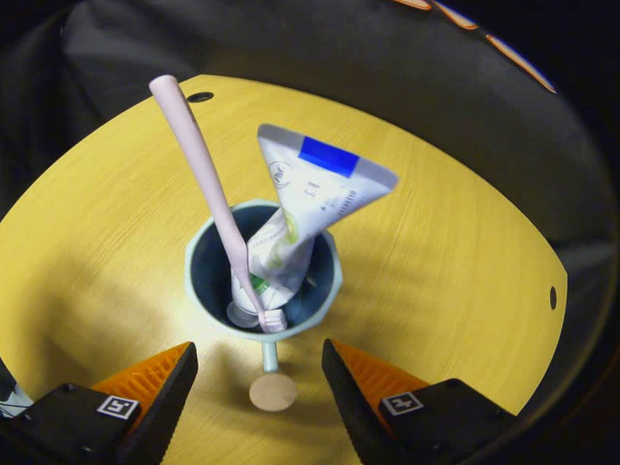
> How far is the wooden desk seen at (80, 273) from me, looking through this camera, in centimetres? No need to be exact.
Looks like 16 cm.
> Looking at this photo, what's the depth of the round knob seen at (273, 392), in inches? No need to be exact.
Estimated at 4 in.
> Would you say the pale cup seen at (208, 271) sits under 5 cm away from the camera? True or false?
False
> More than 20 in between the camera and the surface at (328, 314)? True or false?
False
